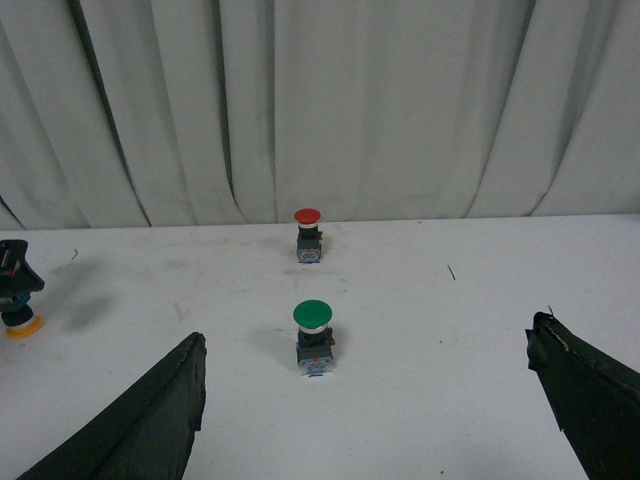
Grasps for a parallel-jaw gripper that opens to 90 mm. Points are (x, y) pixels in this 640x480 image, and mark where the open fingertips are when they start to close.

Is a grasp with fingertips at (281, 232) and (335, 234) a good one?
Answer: Yes

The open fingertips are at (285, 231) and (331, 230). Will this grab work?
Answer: Yes

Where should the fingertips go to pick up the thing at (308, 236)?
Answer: [[288, 232], [328, 232]]

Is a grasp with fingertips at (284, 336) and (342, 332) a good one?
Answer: Yes

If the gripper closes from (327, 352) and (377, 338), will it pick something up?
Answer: No

